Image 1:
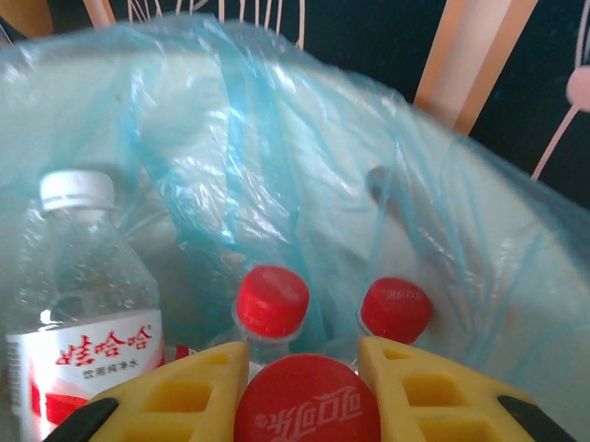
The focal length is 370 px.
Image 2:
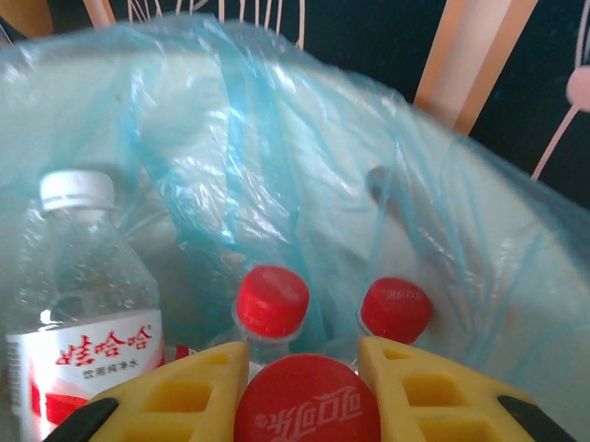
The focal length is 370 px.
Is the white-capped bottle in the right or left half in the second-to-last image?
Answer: left
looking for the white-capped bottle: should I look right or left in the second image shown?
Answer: left
